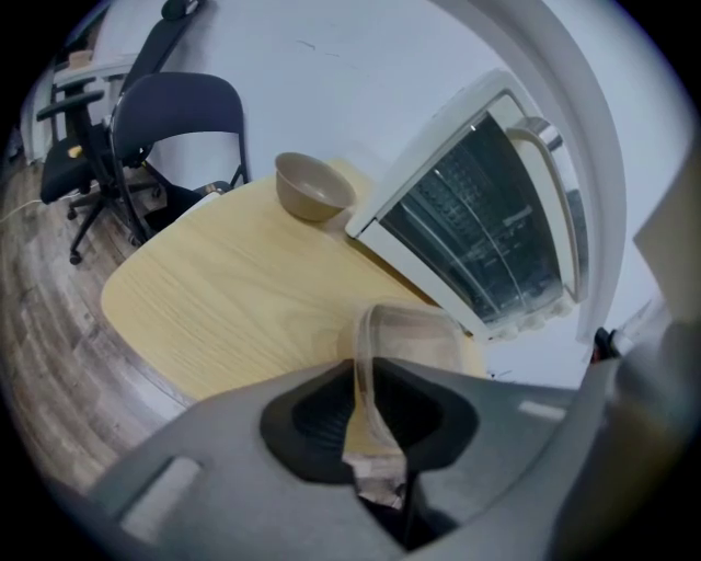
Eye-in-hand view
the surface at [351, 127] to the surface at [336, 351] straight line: 24.2 inches
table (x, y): [220, 297]
